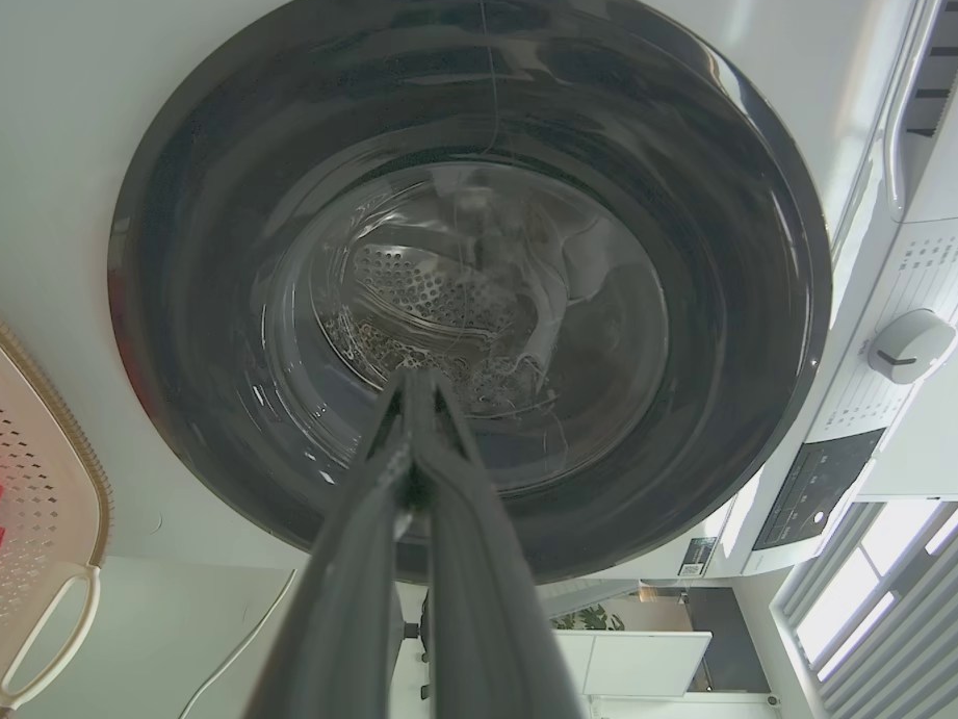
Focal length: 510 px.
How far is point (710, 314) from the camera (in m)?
0.32
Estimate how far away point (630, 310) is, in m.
0.35
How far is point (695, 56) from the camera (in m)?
0.26
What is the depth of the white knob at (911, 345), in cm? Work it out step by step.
Physical span ~ 4.6 cm
Edge pixels: (889, 322), (931, 367)
Apparent span = sqrt((931 - 889)**2 + (367 - 322)**2) = 62 px
Depth = focal length * physical span / apparent span = 510 * 4.6 / 62 = 37.8 cm
